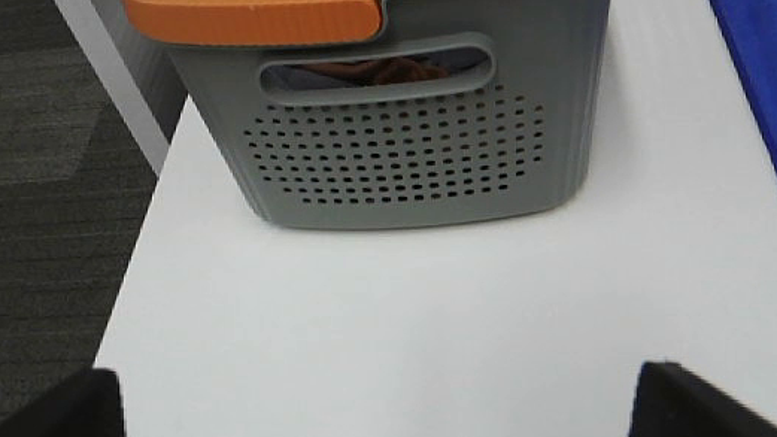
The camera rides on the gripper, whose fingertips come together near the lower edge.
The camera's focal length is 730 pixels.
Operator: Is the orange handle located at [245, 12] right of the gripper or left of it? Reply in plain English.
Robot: Left!
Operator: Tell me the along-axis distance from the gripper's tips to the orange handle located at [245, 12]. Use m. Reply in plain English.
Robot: The orange handle located at [245, 12]: 0.243 m.
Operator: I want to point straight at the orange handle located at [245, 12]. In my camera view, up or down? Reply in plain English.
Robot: Move up in the image.
